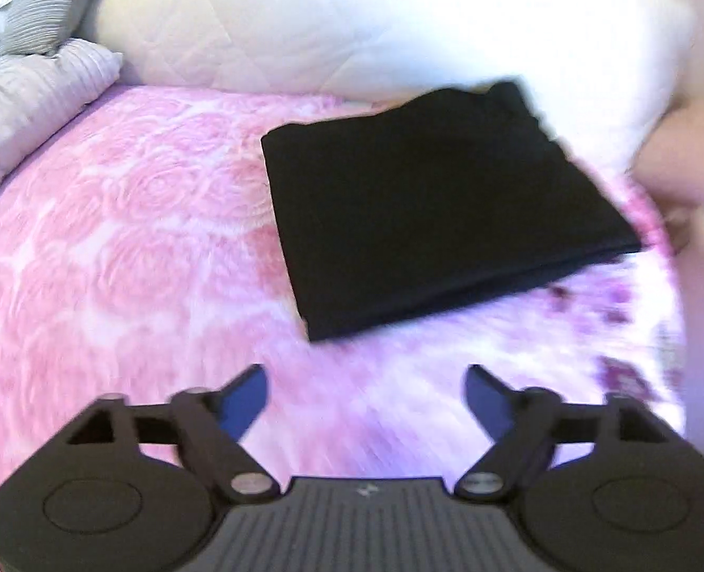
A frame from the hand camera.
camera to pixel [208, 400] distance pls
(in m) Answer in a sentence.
It's 0.099 metres away.
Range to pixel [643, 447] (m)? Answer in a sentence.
I'd estimate 0.058 metres.
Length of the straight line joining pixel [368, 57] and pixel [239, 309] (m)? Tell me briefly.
roughly 0.388 metres
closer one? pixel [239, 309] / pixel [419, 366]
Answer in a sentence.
Pixel [419, 366] is closest.
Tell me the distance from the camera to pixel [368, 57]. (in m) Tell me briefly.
0.488 metres or so.
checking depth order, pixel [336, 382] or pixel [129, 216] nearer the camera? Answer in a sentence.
Pixel [336, 382] is nearer the lens.
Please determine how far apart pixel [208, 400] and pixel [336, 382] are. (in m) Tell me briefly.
Straight line: 0.163 metres.
